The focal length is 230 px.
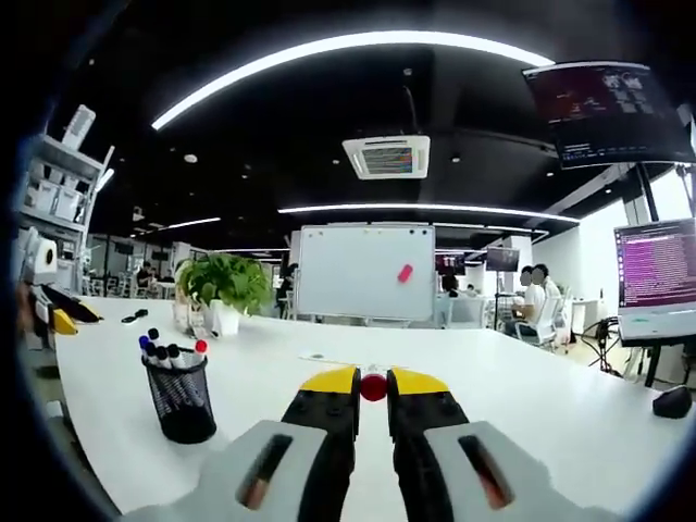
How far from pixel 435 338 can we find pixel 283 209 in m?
4.345

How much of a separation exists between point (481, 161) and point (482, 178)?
0.534 m

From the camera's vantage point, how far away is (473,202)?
4.039 metres

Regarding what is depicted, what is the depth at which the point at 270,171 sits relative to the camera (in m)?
3.062

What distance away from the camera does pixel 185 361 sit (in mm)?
172

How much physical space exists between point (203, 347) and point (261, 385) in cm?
21.7

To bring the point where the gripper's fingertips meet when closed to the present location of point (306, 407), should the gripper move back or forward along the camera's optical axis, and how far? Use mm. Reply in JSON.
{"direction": "back", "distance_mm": 61}

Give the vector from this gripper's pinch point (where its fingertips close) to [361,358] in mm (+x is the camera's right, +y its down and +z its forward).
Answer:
(-20, 204, 479)

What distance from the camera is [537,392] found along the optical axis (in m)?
0.285

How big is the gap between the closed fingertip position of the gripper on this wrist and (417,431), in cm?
7.3

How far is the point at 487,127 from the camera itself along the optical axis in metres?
2.034

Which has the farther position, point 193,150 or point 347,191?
point 347,191

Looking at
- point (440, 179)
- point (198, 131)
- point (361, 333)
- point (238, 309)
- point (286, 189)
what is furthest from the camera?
point (286, 189)

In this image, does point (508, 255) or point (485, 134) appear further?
point (508, 255)

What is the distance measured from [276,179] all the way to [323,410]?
12.587 ft

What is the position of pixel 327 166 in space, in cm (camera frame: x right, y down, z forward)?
(-52.9, -142.5, 306.7)

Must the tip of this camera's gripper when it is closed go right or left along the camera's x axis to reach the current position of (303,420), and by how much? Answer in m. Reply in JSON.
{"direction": "left", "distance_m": 0.030}

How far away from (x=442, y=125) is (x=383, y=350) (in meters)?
2.482

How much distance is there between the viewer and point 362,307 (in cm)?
143.4

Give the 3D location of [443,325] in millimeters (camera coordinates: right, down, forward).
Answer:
(900, 688, 2467)

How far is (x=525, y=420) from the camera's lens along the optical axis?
0.693 ft

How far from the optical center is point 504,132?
2035mm

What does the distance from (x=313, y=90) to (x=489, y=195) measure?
346.8 centimetres

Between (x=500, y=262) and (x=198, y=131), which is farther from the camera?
(x=500, y=262)

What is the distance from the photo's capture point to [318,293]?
4.892 feet

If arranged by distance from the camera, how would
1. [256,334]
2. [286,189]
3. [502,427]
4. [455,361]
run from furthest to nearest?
1. [286,189]
2. [256,334]
3. [455,361]
4. [502,427]

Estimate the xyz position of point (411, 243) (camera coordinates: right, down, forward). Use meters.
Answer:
(0.297, -0.143, 1.426)
